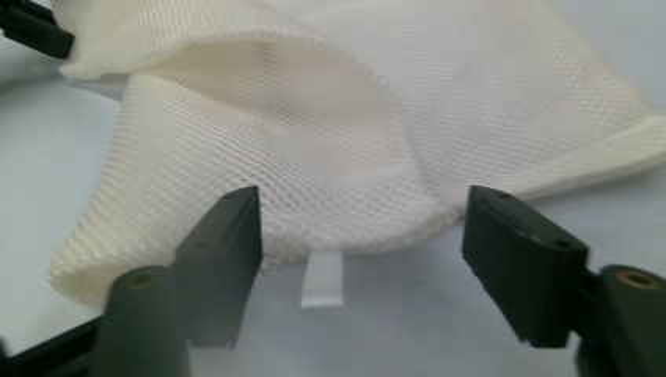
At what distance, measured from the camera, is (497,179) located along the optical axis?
138 mm

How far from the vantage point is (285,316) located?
153 mm

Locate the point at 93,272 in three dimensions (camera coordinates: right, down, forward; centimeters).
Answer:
(-7.3, 2.6, 10.3)

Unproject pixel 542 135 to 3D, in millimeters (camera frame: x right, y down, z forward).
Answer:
(91, -23, 147)

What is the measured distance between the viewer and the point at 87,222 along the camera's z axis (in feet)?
0.37

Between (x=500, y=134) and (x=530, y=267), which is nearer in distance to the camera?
(x=530, y=267)

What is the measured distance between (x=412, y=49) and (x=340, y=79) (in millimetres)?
52

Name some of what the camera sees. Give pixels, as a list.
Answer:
- small white tag [322,278]

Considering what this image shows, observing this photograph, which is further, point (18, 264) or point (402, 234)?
point (18, 264)

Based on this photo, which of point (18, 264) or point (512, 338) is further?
point (18, 264)

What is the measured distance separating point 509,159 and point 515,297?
8.8cm

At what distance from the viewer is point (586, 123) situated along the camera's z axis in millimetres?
146

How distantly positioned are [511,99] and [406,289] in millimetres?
101

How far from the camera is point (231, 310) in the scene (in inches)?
2.83

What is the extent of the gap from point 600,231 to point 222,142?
164 mm

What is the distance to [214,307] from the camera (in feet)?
0.22

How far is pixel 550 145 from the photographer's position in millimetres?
144

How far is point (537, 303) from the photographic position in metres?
0.07
